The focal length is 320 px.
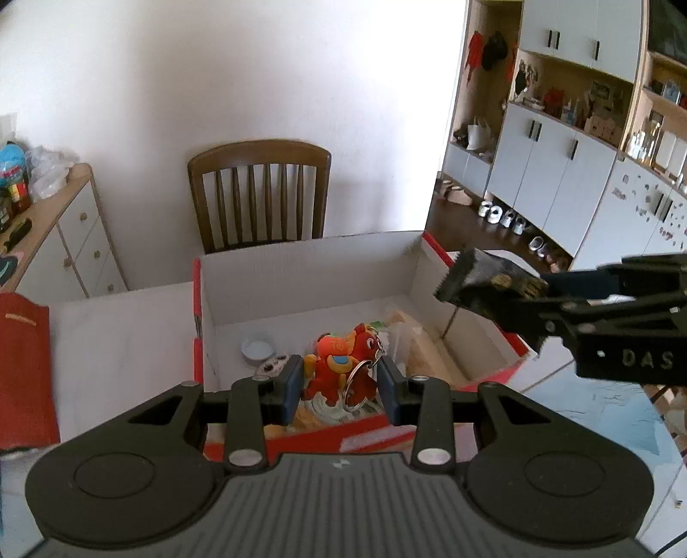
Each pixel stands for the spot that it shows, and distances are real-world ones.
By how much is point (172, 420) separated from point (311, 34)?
1032 mm

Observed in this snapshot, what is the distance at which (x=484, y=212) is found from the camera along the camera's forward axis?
2376 mm

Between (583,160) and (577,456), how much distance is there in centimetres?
221.8

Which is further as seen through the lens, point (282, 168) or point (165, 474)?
point (282, 168)

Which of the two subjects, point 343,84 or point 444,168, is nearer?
point 343,84

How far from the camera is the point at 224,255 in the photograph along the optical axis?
1.060 feet

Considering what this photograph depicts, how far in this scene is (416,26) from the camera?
0.794 metres

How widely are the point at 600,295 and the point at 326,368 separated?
16.6 cm

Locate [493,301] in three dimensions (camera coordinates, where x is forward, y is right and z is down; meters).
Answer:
(0.158, 0.082, 0.009)

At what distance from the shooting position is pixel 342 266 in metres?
0.386

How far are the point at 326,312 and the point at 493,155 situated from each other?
256.1 centimetres

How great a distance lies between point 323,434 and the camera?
19.5cm

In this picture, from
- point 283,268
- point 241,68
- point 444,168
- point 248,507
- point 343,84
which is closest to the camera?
point 248,507

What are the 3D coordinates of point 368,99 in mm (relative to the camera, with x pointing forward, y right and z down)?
(941, 96, -619)

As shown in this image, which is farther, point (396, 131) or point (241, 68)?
point (396, 131)

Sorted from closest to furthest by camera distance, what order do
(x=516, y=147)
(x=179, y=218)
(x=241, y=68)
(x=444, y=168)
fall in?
(x=241, y=68) < (x=179, y=218) < (x=516, y=147) < (x=444, y=168)

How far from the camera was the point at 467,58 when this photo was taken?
7.080ft

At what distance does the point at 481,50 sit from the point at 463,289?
308.7cm

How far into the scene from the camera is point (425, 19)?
30.74 inches

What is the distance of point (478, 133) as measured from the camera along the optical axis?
2419 mm

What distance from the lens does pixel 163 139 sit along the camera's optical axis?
80.3cm

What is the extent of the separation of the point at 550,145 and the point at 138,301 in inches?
93.26

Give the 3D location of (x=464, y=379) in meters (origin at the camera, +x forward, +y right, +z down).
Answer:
(0.340, 0.144, 0.107)
